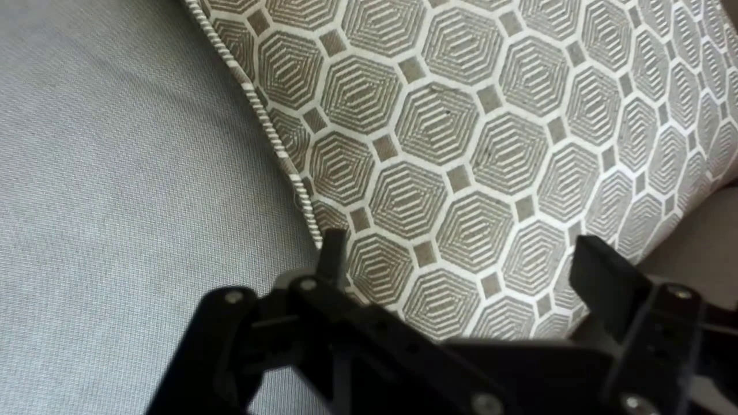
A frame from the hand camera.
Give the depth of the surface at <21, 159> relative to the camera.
The camera is 28.8 centimeters from the surface at <21, 159>.
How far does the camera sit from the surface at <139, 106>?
31.6 centimeters.
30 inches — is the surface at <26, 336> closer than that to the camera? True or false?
true
